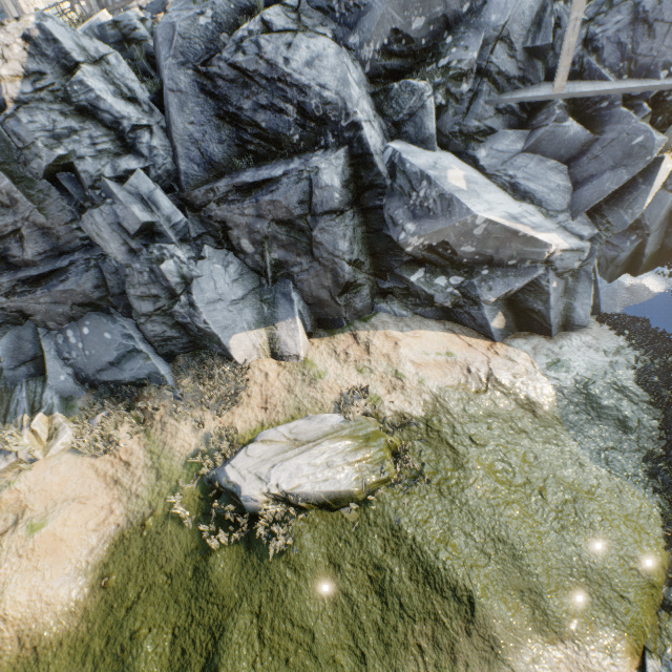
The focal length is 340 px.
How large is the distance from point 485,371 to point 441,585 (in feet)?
17.3

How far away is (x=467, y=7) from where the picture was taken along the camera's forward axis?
8945 millimetres

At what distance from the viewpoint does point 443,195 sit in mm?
8711

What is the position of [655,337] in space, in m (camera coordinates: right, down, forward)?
(10.53, 0.05, 11.06)

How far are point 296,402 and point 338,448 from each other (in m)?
1.78

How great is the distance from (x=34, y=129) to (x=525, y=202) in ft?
41.2

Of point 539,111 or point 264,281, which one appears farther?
point 539,111

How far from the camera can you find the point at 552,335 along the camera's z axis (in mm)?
10961

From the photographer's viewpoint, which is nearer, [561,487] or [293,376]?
[561,487]

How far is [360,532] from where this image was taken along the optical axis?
21.6ft

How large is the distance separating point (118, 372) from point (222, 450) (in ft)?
13.0

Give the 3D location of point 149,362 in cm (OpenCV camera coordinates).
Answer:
(-506, 73, 912)

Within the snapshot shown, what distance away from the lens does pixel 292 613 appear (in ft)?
19.5

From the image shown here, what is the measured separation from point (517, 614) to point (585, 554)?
1.74m

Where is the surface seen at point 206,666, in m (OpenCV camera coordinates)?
(-2.18, 5.55, 5.65)

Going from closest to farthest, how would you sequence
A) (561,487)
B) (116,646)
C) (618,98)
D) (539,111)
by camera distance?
(116,646) < (561,487) < (618,98) < (539,111)

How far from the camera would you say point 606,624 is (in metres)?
5.72

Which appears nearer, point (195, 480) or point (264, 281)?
point (195, 480)

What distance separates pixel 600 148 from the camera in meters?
9.31

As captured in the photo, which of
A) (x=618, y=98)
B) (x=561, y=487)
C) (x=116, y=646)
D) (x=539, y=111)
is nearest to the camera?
(x=116, y=646)

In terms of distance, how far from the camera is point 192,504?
7.37 m

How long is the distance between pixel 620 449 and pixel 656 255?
9555 mm

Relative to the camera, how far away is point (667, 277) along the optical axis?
13.4 meters
